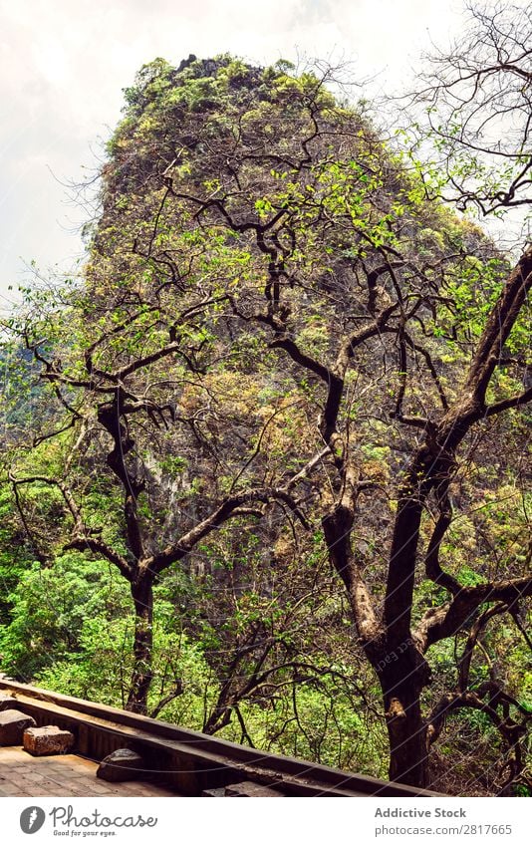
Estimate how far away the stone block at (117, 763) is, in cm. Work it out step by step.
Endpoints: (97, 768), (144, 768)
Physical span ~ 23.0 cm
Span in pixels = 144 - 97 = 47 px
Focal length ~ 730 px
Distance from the camera = focal length * physical span / span in pixels = 730 * 23.0 / 47 = 357.2 cm
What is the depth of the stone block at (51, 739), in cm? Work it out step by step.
Endpoints: (22, 742), (74, 739)
Physical span ~ 29.0 cm
Span in pixels = sqrt((74 - 22)**2 + (742 - 739)**2) = 52 px
Distance from the camera = focal length * physical span / span in pixels = 730 * 29.0 / 52 = 407.1 cm
